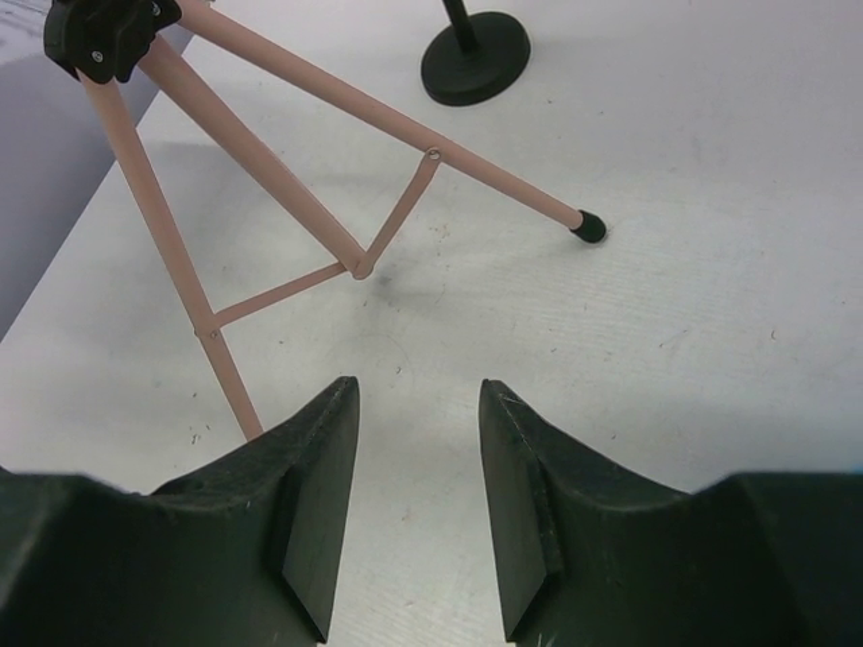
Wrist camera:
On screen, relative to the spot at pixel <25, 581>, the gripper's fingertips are higher.
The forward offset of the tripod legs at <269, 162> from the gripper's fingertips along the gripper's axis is 19.7 centimeters.
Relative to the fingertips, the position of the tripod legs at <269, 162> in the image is higher.
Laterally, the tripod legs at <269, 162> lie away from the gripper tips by 9.3 centimeters left.
